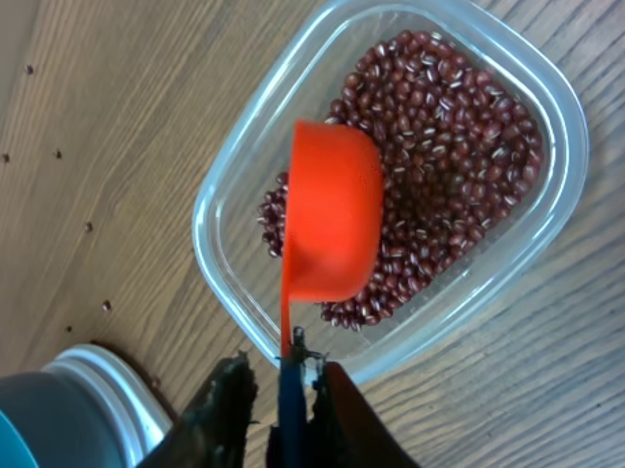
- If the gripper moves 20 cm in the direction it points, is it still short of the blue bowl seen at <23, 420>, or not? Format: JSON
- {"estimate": false}
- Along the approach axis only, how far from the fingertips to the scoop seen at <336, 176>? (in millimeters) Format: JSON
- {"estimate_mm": 55}
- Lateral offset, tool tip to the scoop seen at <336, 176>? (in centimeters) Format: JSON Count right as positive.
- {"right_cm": 1.4}
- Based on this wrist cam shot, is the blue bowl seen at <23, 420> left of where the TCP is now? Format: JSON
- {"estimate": true}
